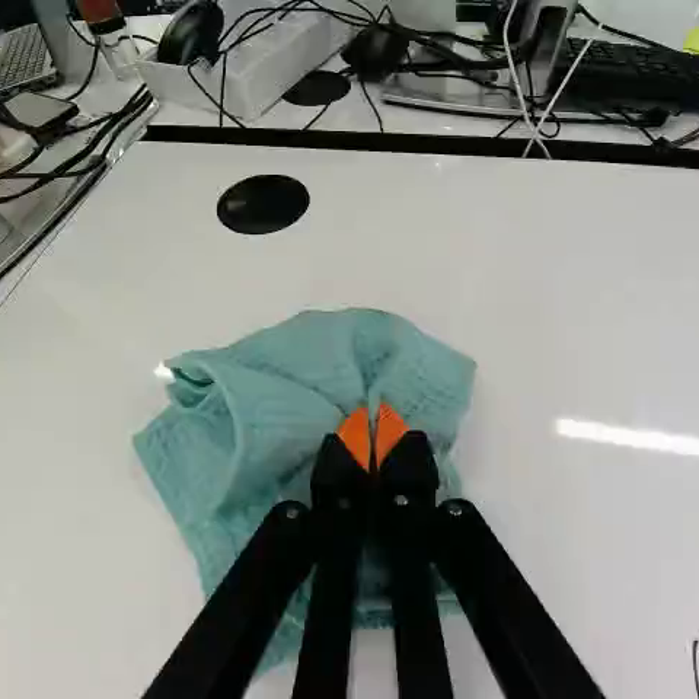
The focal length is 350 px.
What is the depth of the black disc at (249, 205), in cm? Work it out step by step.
Real size ≈ 8.8 cm
Edges: (217, 205), (309, 205)
Size in pixels = 309 − 217 = 92 px
Depth = focal length × real size ÷ size in pixels = 350 × 8.8 ÷ 92 = 33.5 cm
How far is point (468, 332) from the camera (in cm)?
25.2
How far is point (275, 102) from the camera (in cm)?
40.9
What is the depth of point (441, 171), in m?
0.344
